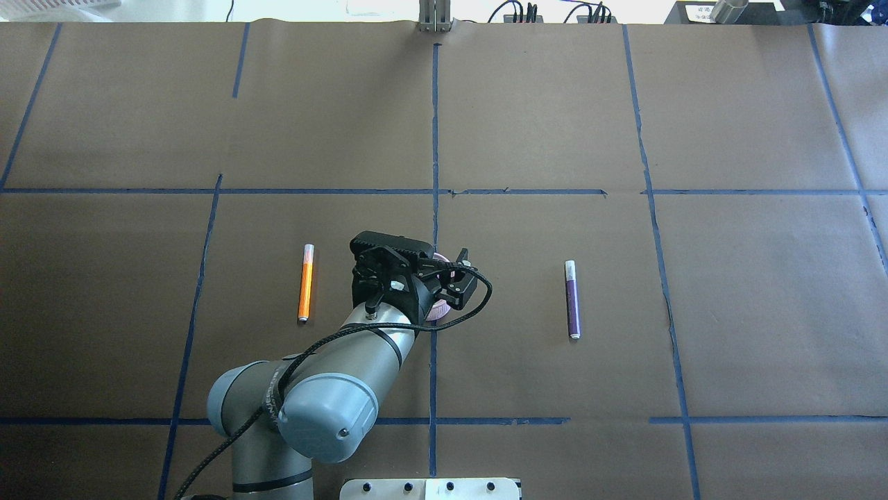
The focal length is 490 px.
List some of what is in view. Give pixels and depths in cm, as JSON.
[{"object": "orange highlighter pen", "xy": [304, 310], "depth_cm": 80.9}, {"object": "aluminium frame post", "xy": [434, 15], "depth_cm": 99.2}, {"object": "purple highlighter pen", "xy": [570, 269], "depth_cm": 84.1}, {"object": "steel cup", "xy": [724, 12], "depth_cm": 106.9}]
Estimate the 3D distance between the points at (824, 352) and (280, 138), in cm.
102.4
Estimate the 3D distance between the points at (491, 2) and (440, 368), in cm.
90.9
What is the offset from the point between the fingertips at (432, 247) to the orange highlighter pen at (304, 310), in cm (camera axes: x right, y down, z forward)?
-21.8, 10.3, 13.4
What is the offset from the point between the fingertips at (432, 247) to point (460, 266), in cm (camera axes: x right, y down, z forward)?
3.7, 2.4, -5.5
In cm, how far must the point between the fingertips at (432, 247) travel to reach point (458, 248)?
18.8
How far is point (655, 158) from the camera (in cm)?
92.8
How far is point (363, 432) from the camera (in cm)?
41.9
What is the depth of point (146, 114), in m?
0.948
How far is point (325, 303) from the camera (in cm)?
82.2
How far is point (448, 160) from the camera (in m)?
0.923
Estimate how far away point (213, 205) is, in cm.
88.6
